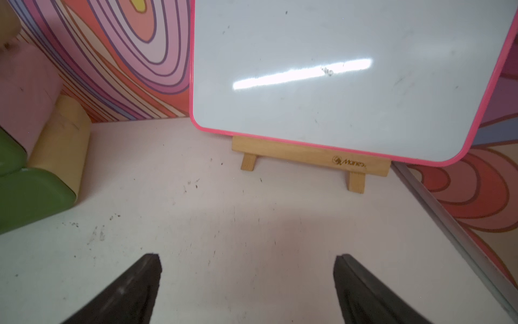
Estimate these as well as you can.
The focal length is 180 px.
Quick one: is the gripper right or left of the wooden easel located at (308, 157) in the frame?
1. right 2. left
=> 2
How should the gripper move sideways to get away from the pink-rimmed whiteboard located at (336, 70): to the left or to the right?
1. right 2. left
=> 2
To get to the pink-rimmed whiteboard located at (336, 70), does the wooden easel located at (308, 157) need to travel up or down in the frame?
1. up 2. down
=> 1
